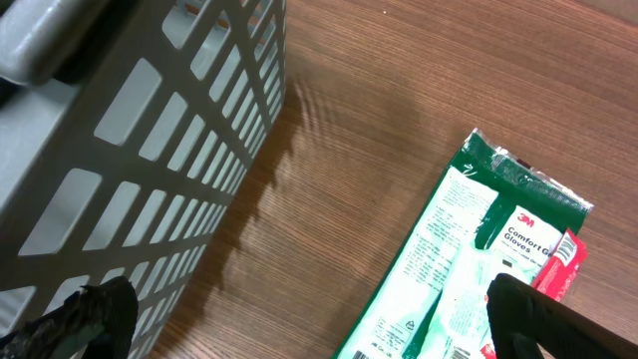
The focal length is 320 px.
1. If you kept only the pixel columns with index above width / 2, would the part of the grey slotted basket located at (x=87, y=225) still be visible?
no
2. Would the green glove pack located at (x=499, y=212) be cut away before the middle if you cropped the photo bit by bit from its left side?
no
